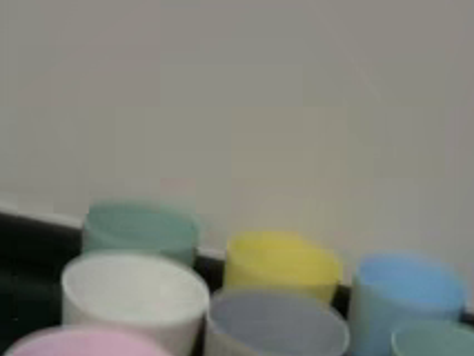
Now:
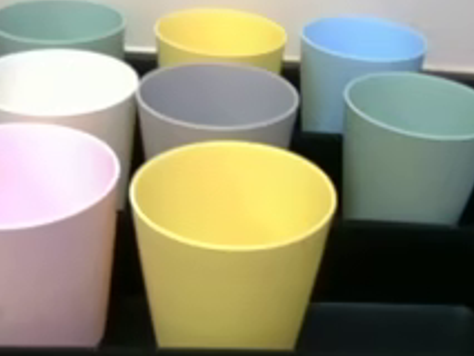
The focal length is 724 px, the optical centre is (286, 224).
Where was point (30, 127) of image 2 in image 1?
[113, 337]
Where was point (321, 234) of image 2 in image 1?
out of view
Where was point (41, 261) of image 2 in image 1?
out of view
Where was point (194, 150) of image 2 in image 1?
out of view
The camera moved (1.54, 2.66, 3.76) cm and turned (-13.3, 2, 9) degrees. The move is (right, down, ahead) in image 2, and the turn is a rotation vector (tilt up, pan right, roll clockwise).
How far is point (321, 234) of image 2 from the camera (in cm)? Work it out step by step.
In image 1: out of view, so can't triangulate
Depth: about 24.9 cm
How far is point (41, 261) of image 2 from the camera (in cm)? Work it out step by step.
In image 1: out of view, so can't triangulate
Depth: about 24.7 cm
